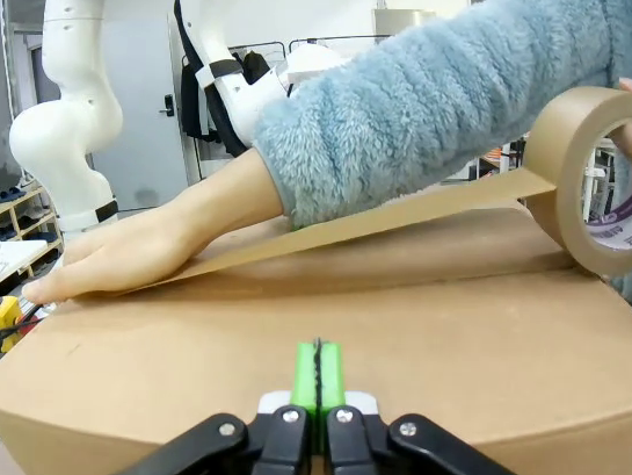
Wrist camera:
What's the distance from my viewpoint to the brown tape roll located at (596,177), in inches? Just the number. 98.7
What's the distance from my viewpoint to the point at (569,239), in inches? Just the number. 7.9
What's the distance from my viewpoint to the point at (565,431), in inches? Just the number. 4.8
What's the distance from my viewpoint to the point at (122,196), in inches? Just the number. 158.7
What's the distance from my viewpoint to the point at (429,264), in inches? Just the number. 10.0
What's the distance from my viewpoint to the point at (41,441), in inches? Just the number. 5.6
